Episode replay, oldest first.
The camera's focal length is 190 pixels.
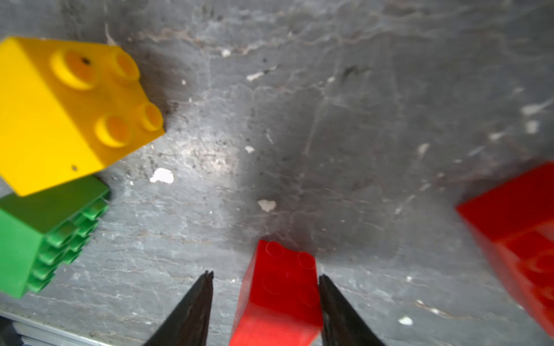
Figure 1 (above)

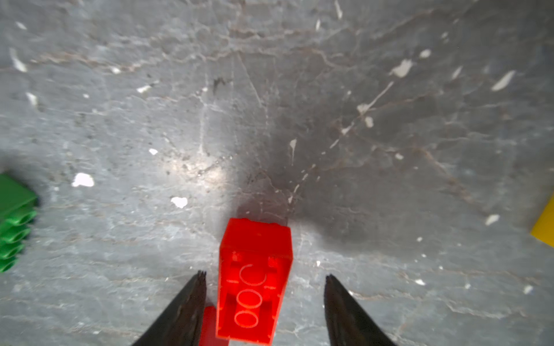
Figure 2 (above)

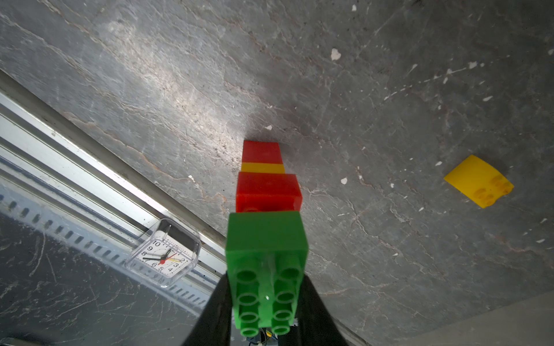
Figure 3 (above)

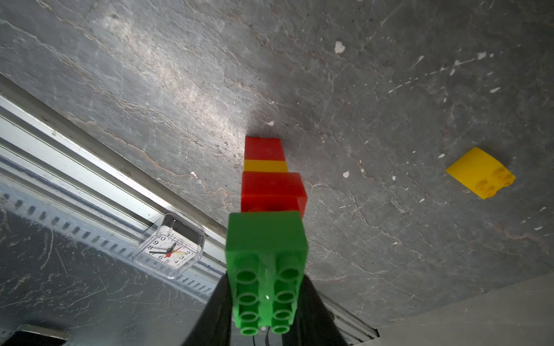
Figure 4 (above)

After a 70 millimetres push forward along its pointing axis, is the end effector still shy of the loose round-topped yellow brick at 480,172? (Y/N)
Y
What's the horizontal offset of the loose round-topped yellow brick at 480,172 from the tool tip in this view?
211 millimetres to the right
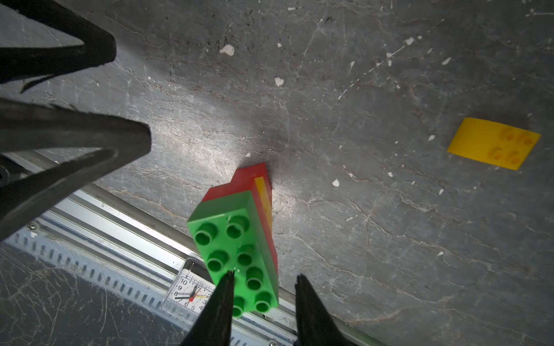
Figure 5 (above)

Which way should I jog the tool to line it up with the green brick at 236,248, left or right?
left
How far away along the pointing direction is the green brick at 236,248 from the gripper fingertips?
13 millimetres
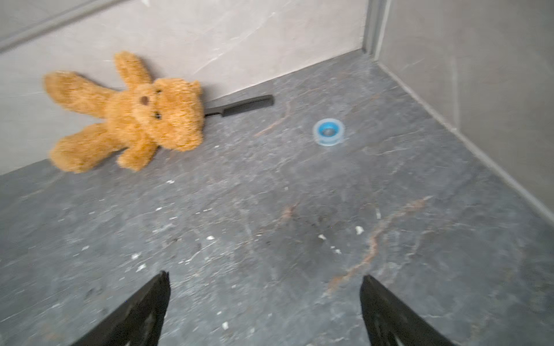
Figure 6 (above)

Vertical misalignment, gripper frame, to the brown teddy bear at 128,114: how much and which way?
13 millimetres up
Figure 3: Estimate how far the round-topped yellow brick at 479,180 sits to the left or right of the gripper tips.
210 millimetres to the right
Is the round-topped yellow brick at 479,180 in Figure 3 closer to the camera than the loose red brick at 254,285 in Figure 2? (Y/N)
N
